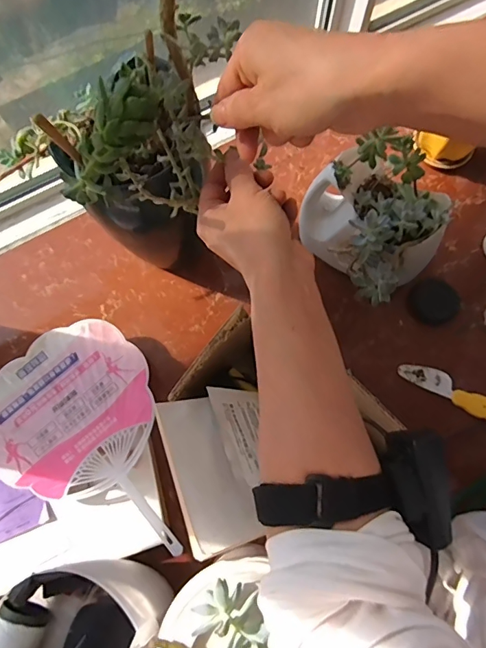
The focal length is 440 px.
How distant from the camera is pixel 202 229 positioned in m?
0.34

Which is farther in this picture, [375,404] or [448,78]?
[375,404]

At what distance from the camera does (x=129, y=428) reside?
0.53m

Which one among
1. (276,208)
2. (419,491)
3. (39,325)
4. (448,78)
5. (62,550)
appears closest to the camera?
(448,78)

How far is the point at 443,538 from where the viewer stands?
275 mm

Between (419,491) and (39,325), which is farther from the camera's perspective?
(39,325)

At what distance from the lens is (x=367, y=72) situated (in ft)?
0.72

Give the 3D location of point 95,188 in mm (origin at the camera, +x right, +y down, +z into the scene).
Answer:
(-109, -100, 324)

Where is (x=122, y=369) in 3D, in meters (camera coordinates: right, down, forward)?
(-0.148, 0.056, 0.538)

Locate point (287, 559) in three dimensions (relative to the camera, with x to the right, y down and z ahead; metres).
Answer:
(0.024, 0.127, 0.236)

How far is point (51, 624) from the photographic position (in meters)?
0.39

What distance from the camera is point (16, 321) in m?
0.59

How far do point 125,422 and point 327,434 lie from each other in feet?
1.09

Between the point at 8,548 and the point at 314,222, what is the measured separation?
54.5 cm

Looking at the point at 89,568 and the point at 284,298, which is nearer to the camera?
the point at 284,298

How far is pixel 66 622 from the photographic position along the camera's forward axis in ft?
1.28

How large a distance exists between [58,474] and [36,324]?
0.660 feet

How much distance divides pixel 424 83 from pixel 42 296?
0.54 meters

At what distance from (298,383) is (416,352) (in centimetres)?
39.8

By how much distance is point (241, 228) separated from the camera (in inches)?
12.33

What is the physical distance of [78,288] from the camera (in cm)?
60.8

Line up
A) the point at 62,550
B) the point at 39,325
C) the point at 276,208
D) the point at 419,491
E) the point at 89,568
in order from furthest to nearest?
the point at 39,325 > the point at 62,550 > the point at 89,568 > the point at 276,208 > the point at 419,491

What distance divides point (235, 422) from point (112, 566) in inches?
7.02
